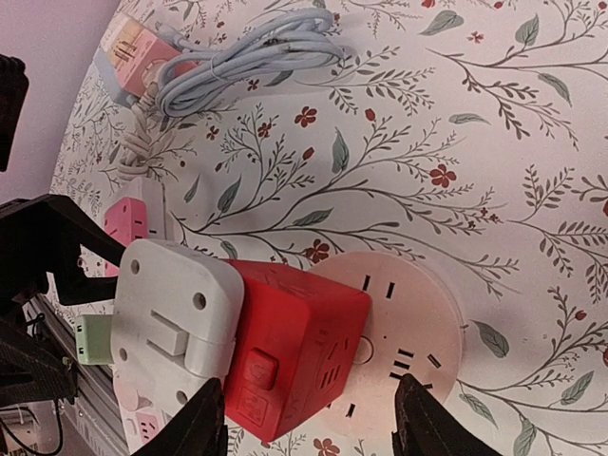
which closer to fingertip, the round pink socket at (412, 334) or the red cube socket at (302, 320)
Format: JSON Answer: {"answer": "red cube socket"}
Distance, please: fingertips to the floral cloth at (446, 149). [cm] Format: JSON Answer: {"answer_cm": 14.9}
